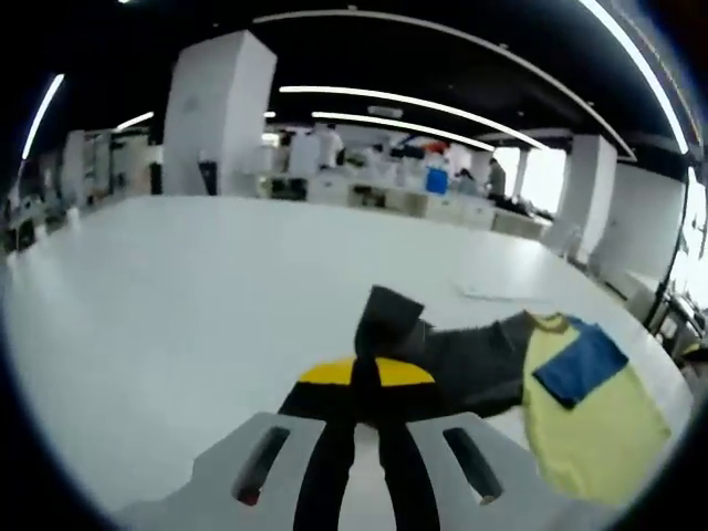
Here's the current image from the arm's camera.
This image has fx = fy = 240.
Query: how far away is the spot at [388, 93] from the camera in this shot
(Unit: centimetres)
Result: 388.3 cm
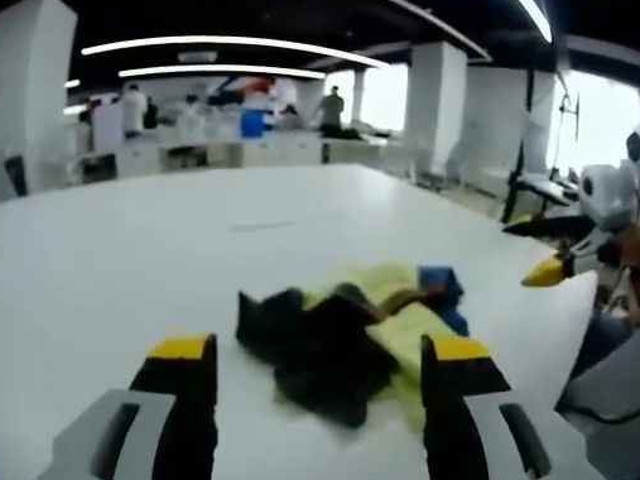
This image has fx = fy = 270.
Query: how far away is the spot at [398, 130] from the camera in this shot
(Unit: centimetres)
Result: 487.4 cm
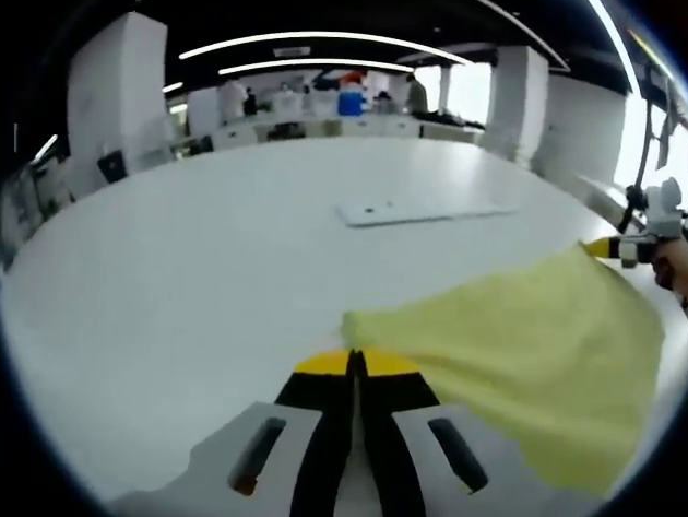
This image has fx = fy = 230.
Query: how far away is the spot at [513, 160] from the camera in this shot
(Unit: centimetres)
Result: 264.0 cm
